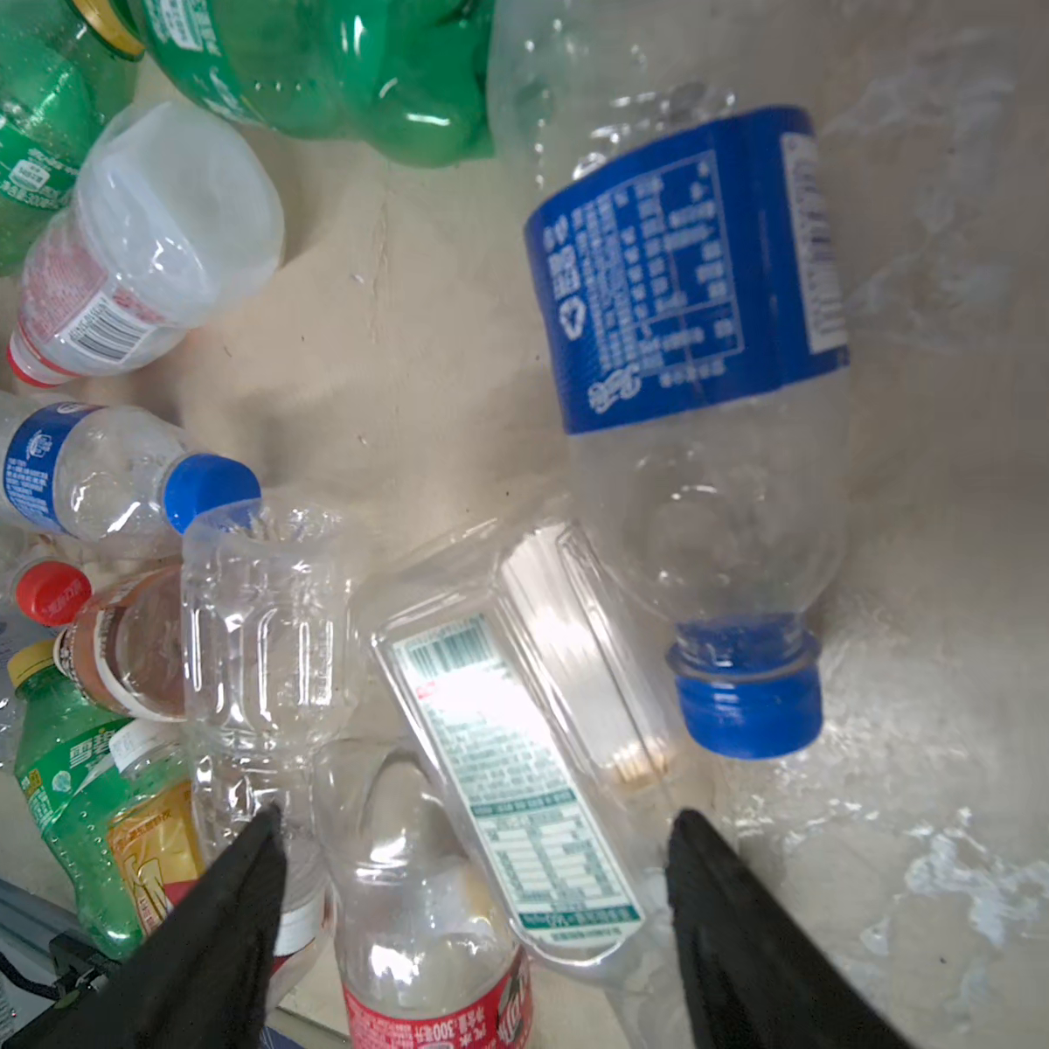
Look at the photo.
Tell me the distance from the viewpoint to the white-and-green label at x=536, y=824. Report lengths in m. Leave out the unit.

0.13

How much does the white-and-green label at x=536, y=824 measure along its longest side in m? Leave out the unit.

0.07

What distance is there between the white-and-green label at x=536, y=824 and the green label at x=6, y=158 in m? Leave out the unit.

0.30

